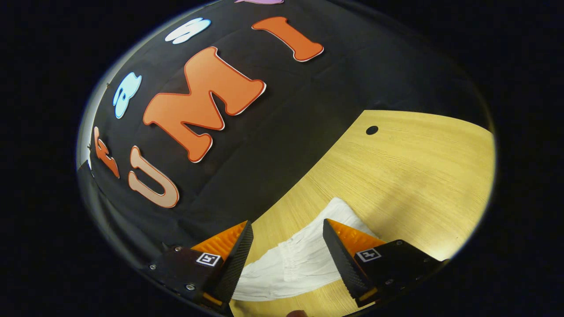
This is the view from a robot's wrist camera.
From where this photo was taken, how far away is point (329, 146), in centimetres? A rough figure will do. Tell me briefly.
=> Point (329, 146) sits 56 centimetres from the camera.
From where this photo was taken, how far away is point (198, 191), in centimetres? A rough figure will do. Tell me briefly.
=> Point (198, 191) sits 53 centimetres from the camera.
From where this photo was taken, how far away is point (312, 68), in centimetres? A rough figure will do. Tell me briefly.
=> Point (312, 68) sits 36 centimetres from the camera.
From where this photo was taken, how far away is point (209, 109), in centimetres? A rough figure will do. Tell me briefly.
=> Point (209, 109) sits 36 centimetres from the camera.
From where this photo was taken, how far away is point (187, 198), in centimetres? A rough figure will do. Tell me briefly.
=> Point (187, 198) sits 53 centimetres from the camera.
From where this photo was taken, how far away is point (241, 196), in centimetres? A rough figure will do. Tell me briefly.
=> Point (241, 196) sits 59 centimetres from the camera.
